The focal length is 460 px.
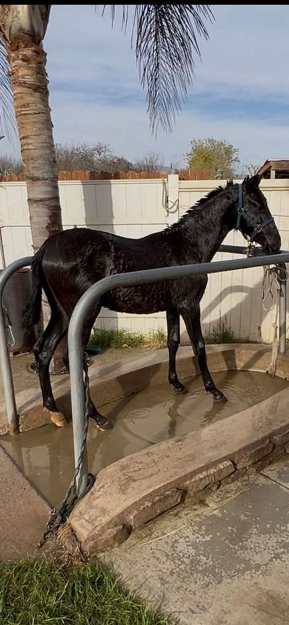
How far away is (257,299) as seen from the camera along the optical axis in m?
5.91

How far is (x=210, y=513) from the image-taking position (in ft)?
7.75

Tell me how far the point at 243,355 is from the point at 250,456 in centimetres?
218

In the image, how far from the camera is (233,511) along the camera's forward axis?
2.37m

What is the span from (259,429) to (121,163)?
24310 mm

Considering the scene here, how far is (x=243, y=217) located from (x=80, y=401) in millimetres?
2274

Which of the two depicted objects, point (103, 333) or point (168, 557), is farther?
point (103, 333)

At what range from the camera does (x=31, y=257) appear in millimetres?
3514

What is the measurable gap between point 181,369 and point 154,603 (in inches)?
116

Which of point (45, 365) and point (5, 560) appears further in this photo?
point (45, 365)

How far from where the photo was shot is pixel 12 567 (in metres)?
1.98

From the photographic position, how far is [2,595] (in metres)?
1.79

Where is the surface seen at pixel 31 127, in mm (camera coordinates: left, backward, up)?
(1038, -4502, 1692)

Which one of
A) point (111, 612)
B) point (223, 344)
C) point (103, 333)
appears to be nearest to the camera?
point (111, 612)

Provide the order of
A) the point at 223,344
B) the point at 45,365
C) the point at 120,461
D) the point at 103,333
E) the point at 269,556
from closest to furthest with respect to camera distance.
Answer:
the point at 269,556 → the point at 120,461 → the point at 45,365 → the point at 223,344 → the point at 103,333

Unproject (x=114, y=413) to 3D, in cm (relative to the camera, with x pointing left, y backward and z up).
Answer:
(26, -387, -86)

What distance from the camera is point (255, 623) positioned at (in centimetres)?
165

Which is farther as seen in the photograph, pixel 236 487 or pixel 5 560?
pixel 236 487

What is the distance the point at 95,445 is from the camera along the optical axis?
3.36 m

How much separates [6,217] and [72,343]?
4.28 metres

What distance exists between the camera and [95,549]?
208cm

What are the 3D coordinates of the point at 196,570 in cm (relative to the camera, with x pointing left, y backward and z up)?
(-23, -196, -116)

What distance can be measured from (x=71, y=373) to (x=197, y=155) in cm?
3373
